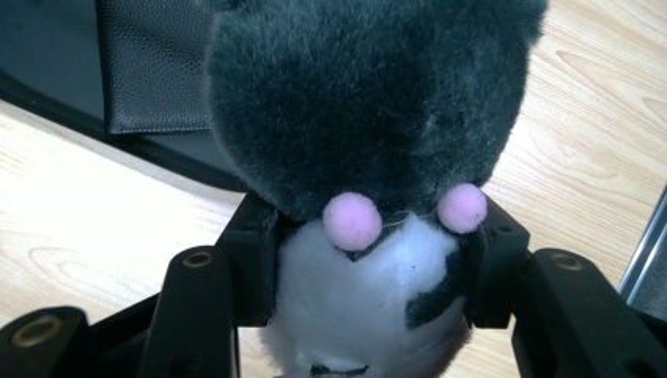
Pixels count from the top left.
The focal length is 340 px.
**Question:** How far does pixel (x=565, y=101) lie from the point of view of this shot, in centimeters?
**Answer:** 25.3

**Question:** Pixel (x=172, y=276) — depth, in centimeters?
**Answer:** 6.4

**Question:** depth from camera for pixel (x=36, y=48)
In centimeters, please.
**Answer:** 22.6

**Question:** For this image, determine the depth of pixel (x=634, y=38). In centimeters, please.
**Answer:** 25.5

